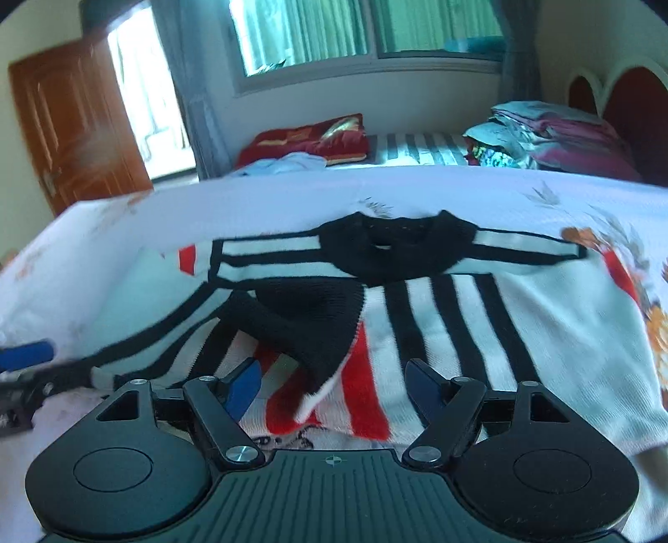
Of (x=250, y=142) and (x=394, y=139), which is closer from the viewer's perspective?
(x=394, y=139)

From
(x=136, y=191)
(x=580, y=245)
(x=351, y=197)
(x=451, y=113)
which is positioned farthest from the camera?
(x=136, y=191)

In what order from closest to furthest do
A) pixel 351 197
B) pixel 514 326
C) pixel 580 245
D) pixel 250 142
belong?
pixel 514 326 → pixel 580 245 → pixel 351 197 → pixel 250 142

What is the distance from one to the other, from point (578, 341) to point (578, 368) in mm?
24

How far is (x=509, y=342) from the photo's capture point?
19.0 centimetres

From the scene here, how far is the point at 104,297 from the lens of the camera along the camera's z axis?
0.33 meters

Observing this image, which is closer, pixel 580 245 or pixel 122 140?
pixel 580 245

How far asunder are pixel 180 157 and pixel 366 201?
3714 mm

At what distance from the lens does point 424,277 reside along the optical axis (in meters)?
0.26

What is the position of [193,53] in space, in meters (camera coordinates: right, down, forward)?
(-0.841, -1.444, 1.354)

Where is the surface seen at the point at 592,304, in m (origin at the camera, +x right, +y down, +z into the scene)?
(0.215, 0.013, 0.188)

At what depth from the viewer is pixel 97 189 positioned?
1824 mm

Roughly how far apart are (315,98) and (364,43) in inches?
19.25

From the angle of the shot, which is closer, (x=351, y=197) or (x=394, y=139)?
(x=351, y=197)

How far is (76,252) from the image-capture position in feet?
1.46

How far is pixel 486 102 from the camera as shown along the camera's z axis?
141.0cm

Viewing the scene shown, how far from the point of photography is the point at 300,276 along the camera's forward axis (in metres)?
0.29

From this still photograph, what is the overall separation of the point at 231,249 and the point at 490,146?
1117mm

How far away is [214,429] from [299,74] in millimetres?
1976

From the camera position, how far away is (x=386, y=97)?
152.4 centimetres

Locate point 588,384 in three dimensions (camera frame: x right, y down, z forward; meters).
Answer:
(0.175, 0.065, 0.149)

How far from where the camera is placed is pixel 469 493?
0.04m

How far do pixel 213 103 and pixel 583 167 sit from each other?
6.535 ft
